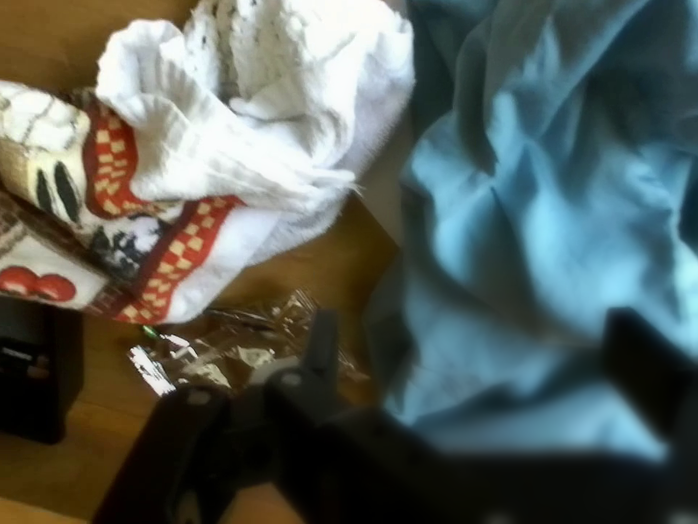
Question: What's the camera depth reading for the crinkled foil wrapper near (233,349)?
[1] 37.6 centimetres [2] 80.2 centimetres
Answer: 1

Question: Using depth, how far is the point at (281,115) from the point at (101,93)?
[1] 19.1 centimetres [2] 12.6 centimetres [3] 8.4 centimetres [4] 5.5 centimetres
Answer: 3

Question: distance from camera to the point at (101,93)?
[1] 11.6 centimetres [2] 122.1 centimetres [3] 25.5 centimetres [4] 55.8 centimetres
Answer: 3

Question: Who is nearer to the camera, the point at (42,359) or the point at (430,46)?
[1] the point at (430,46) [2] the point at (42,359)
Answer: 1

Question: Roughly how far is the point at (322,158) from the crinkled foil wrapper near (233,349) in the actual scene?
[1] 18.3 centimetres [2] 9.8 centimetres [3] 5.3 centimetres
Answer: 1

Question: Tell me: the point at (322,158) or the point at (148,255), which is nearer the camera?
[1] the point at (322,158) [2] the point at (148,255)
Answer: 1

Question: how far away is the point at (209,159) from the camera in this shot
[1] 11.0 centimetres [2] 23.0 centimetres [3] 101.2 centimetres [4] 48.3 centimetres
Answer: 2

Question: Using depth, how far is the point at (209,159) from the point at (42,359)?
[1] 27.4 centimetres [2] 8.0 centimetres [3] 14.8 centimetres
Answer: 1

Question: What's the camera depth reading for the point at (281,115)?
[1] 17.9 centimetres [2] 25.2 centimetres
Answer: 2

